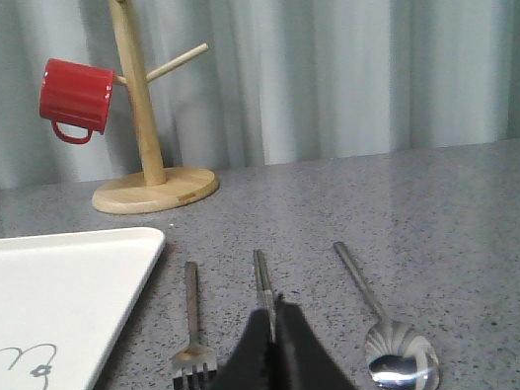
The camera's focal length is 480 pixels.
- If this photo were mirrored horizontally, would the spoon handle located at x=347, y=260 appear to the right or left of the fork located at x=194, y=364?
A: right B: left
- B
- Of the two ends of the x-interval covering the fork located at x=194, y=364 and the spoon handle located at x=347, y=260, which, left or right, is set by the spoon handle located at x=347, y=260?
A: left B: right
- B
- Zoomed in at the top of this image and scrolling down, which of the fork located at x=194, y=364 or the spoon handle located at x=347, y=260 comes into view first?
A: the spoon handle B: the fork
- A
